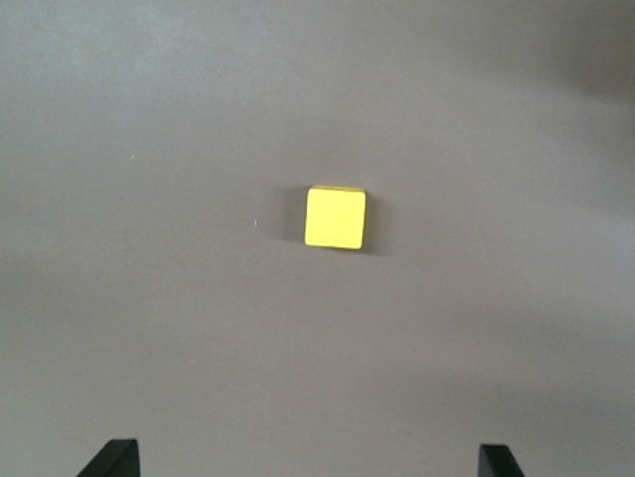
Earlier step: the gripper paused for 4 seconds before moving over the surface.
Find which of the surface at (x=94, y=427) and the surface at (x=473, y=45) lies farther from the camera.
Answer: the surface at (x=94, y=427)
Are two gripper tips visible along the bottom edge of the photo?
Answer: Yes, two are visible
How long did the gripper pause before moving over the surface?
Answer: 4 seconds
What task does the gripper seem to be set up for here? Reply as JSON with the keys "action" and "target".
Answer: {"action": "pick up", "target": "yellow cube"}
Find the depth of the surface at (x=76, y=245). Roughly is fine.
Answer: about 0.57 metres
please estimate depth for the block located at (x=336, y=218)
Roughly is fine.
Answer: about 0.50 metres
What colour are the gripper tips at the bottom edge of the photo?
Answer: Black
